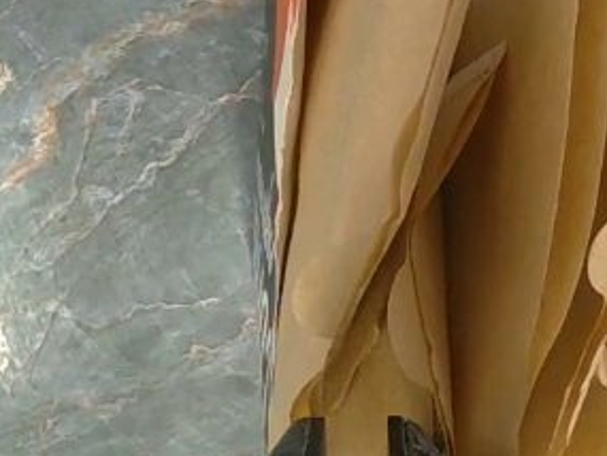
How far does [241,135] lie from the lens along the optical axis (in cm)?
31.8

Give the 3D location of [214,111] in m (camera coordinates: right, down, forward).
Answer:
(-0.029, -0.038, 0.315)

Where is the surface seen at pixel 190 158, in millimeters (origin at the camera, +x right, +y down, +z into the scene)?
(-38, -23, 321)

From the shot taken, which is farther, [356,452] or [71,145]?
[71,145]

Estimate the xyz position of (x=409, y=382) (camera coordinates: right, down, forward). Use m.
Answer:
(0.018, 0.025, 0.149)

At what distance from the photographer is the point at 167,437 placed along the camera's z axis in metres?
0.368

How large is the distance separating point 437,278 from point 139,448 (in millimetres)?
249

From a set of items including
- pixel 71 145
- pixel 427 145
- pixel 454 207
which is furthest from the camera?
pixel 71 145

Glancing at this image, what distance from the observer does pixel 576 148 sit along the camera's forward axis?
0.130m

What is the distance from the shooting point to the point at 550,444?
0.144 meters

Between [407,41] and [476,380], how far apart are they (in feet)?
0.174

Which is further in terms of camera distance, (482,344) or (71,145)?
(71,145)

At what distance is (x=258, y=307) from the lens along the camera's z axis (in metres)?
0.345

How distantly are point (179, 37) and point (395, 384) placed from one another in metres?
0.186

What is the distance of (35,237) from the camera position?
33.1cm

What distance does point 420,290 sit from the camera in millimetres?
146

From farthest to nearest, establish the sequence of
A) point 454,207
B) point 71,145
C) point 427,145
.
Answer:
point 71,145
point 454,207
point 427,145

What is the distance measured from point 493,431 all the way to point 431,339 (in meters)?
0.018

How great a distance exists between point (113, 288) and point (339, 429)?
0.665 feet

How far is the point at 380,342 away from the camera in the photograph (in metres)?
0.148

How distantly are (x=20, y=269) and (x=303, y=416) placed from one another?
20.9 centimetres

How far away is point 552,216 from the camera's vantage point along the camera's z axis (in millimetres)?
130
